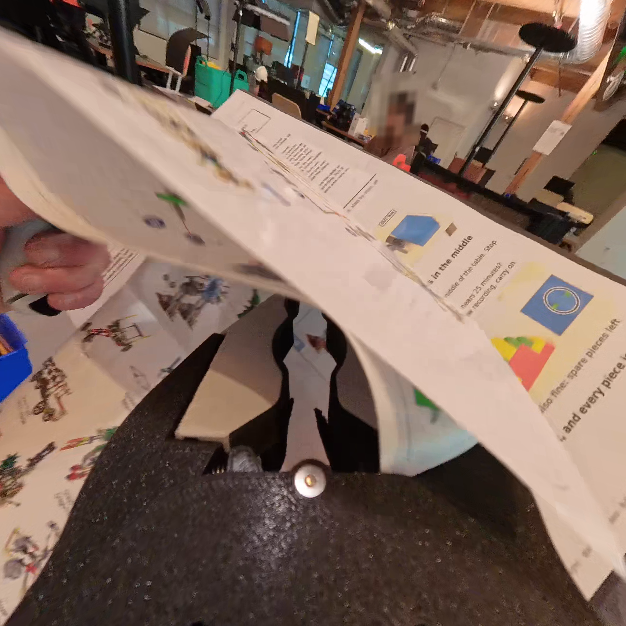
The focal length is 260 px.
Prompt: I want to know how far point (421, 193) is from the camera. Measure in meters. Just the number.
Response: 0.198

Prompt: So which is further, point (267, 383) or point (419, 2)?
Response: point (419, 2)

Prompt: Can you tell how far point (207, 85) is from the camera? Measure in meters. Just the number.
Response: 2.386

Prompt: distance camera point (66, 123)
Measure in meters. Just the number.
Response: 0.071

